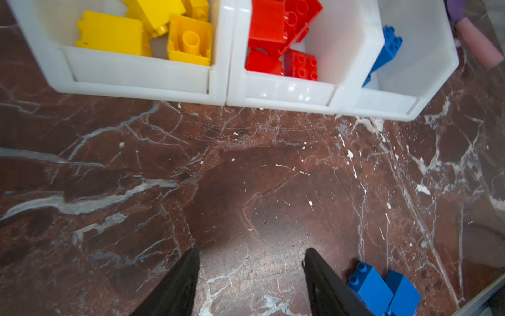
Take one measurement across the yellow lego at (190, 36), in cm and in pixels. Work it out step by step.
True size ~ 3.5 cm
Edge pixels: (188, 62), (193, 19)
Apparent size = sqrt((193 - 188)**2 + (62 - 19)**2) = 43 px
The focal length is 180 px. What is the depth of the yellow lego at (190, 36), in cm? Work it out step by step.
Depth = focal length * true size / apparent size = 180 * 3.5 / 43 = 14.7 cm
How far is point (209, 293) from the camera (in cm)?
15.4
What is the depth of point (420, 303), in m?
0.22
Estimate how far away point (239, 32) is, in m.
0.12
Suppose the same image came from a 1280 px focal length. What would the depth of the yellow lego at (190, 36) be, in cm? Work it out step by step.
Depth = focal length * true size / apparent size = 1280 * 3.5 / 43 = 104.2 cm
